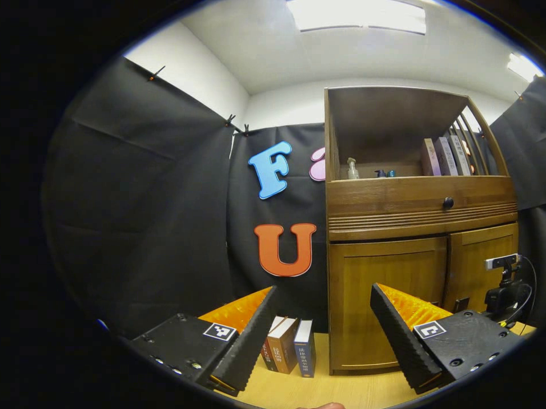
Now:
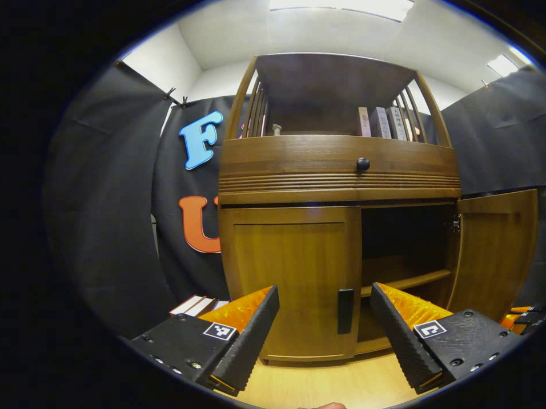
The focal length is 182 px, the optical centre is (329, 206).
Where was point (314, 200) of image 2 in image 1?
[413, 235]
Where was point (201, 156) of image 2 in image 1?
[274, 186]
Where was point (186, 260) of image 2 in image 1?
[259, 283]
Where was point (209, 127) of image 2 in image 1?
[279, 157]
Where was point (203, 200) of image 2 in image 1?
[279, 228]
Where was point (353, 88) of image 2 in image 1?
[414, 119]
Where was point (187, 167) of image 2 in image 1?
[261, 196]
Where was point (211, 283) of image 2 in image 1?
[287, 304]
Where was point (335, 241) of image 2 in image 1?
[427, 267]
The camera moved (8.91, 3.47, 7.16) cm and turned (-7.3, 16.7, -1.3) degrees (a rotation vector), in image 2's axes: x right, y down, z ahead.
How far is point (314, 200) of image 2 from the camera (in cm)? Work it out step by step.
Match in image 1: (413, 235)
Lens distortion: too large to triangulate
Depth ~ 31.1 cm
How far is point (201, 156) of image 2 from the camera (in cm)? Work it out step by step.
Match in image 1: (274, 186)
Lens distortion: too large to triangulate
Depth ~ 65.2 cm
